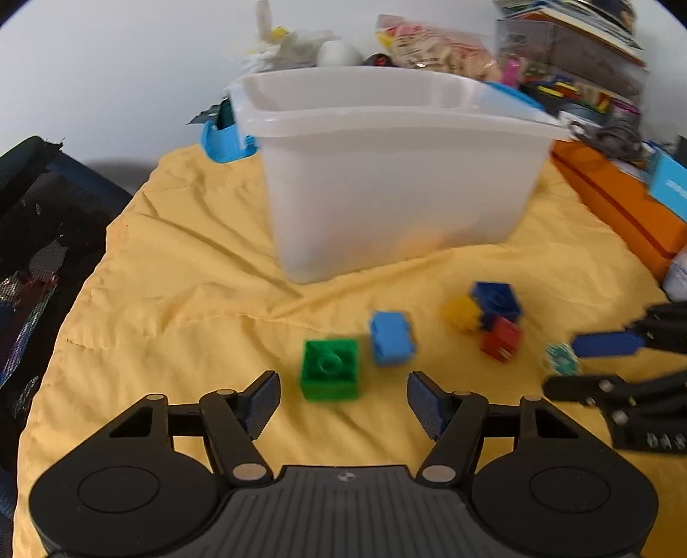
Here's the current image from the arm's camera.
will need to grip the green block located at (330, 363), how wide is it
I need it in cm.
3.0 centimeters
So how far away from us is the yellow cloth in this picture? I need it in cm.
20.6 centimeters
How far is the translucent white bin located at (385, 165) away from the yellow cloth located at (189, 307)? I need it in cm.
16.0 centimeters
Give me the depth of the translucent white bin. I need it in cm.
17.9 centimeters
